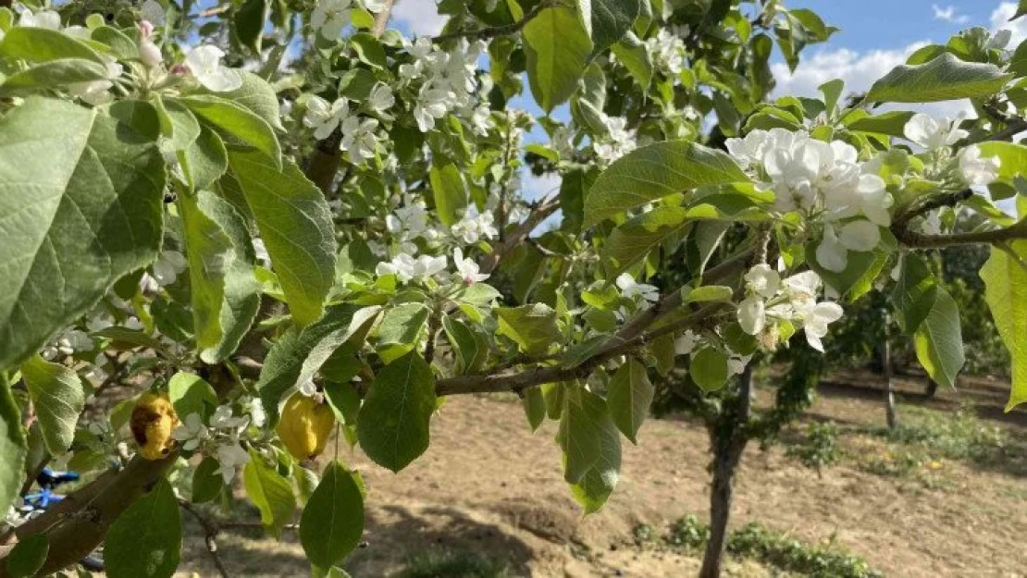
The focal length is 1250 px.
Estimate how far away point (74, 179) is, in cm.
55.7
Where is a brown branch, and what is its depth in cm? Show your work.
Location: (562, 371)
Edge pixels: (436, 393), (723, 305)
Size in the image = sqrt((723 - 436)^2 + (393 - 305)^2) = 300 px
Real size ≈ 20.5 cm
Distance from the camera = focal length * real size / size in the image = 1250 * 20.5 / 300 = 85.4 cm
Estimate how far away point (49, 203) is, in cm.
54.5
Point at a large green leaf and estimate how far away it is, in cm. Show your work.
Location: (290, 228)
Edge pixels: (259, 152), (320, 313)
Size in the image = sqrt((320 - 259)^2 + (313 - 152)^2) = 172 px
Real size ≈ 9.0 cm
Distance from the camera = focal length * real size / size in the image = 1250 * 9.0 / 172 = 65.4 cm
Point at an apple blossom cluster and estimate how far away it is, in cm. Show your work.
Location: (819, 188)
Edge pixels: (750, 132), (880, 237)
Size in the image = sqrt((880 - 750)^2 + (237 - 132)^2) = 167 px
Real size ≈ 8.8 cm
Distance from the camera = focal length * real size / size in the image = 1250 * 8.8 / 167 = 65.9 cm
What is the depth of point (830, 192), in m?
0.652
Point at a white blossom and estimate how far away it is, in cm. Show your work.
Location: (933, 131)
Edge pixels: (905, 129), (965, 137)
Size in the image = sqrt((965 - 905)^2 + (137 - 129)^2) = 61 px
Real size ≈ 3.6 cm
Distance from the camera = focal length * real size / size in the image = 1250 * 3.6 / 61 = 73.8 cm
